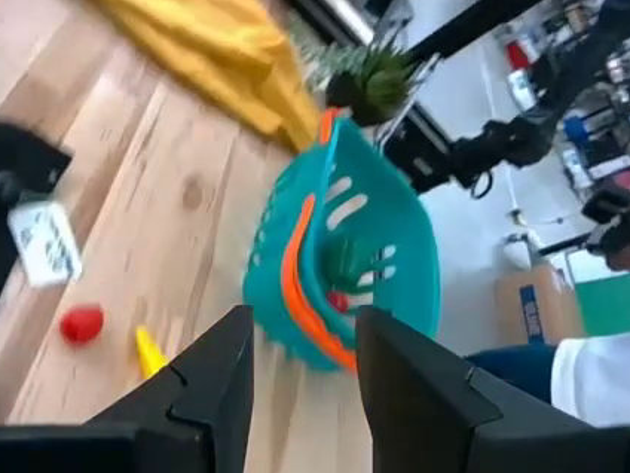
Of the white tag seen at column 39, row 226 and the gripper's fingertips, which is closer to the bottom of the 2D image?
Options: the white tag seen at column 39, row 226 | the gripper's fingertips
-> the gripper's fingertips
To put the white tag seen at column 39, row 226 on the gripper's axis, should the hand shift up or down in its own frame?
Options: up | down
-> down
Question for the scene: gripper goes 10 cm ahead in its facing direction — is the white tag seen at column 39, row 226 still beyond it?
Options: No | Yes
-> Yes
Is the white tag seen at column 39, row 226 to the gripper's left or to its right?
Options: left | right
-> left
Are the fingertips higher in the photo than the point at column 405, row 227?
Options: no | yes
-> no
